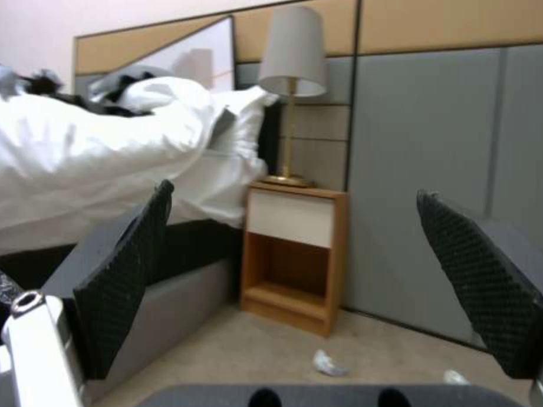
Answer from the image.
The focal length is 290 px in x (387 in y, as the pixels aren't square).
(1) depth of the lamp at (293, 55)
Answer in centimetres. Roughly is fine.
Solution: 112 cm.
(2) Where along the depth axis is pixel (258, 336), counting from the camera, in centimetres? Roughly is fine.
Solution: Around 105 cm.
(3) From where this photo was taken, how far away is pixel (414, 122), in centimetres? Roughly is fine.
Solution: The depth is 119 cm.
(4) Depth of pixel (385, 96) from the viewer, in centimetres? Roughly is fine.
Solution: Pixel (385, 96) sits about 123 cm away.
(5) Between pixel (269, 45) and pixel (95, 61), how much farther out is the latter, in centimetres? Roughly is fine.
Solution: It's 82 cm deeper.
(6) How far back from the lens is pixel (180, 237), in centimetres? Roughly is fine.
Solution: Its depth is about 93 cm.
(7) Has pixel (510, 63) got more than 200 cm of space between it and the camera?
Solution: no
